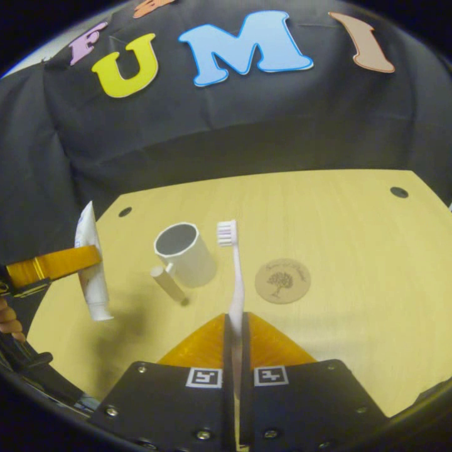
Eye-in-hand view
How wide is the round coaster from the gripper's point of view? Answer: about 8.9 cm
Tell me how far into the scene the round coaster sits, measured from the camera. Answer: about 31.7 cm
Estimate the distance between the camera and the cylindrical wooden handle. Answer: about 24.0 cm
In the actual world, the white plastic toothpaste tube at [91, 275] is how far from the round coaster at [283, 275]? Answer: about 28.3 cm
